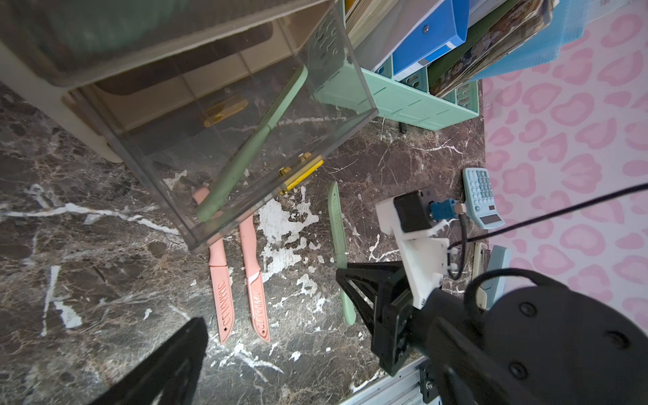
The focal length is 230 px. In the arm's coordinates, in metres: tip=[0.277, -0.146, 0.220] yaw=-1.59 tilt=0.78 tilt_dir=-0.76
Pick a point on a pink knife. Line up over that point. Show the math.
Pink knife: at (219, 270)
Where the gripper would land: (220, 260)
Offset right in the picture ≈ 0.000 m
Offset up in the picture ≈ -0.010 m
Picture right, in the arm's axes = (cos(yaw), sin(yaw)) = (cos(-1.59), sin(-1.59)) = (-0.019, -1.000)
Picture up, in the arm's axes = (-sin(yaw), cos(yaw)) = (1.000, -0.019)
Move = offset right × picture right + offset up × picture up = 0.000 × (-0.019, -1.000) + (-0.010) × (1.000, -0.019) = (-0.010, 0.000) m
Goal = tip + move = (0.277, -0.146) + (-0.010, 0.000) = (0.267, -0.146) m
Length of the move = √((-0.010)² + 0.000²) = 0.010 m
Lined up already (within 0.02 m)? 0.010 < 0.02, so yes
